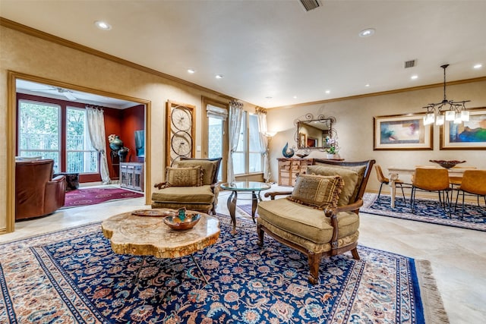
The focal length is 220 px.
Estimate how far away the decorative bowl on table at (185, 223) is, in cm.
178.0
